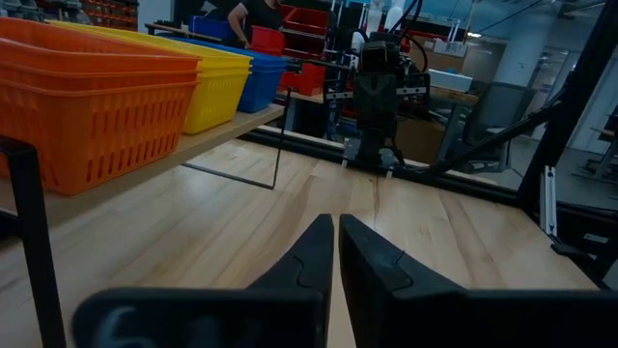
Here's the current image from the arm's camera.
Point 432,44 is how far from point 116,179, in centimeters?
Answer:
Close to 282.9cm.
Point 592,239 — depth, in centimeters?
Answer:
I'd say 68.7cm.
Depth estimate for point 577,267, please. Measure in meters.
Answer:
Depth: 0.508m.
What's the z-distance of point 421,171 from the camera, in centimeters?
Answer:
Approximately 73.9cm.
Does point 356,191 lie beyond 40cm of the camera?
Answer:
yep
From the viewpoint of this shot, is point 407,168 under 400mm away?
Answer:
nope
